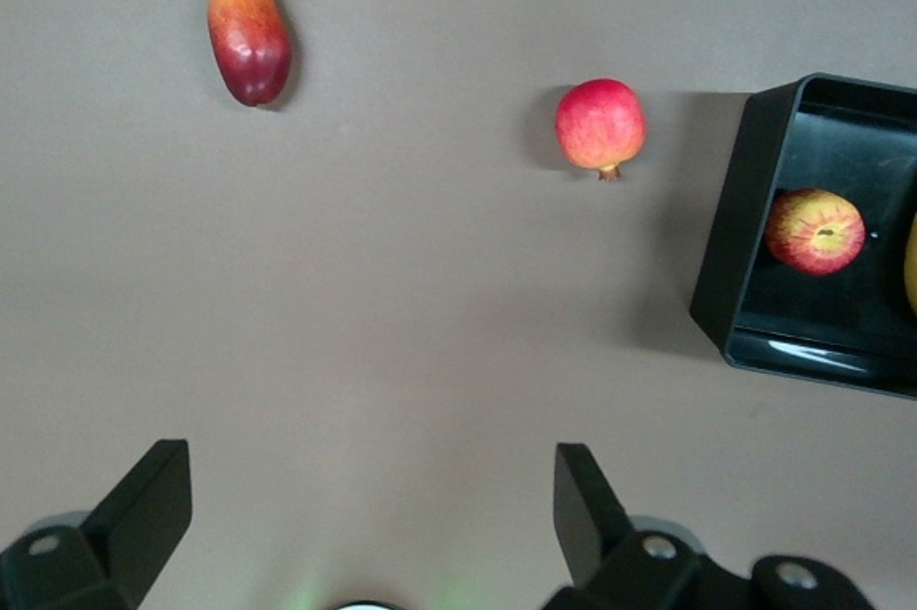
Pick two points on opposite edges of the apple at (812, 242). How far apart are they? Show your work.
Actual size ≈ 7.0 cm
Edges: (804, 272), (828, 192)
Size in pixels = √((828 - 804)² + (272 - 192)²) = 84 px
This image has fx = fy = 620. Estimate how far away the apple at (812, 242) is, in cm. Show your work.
Distance = focal length × actual size / size in pixels = 620 × 7.0 / 84 = 51.7 cm
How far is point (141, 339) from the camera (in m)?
0.650
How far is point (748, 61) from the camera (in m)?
0.561
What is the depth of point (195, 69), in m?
0.591
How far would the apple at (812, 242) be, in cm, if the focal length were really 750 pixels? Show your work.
Distance = focal length × actual size / size in pixels = 750 × 7.0 / 84 = 62.5 cm
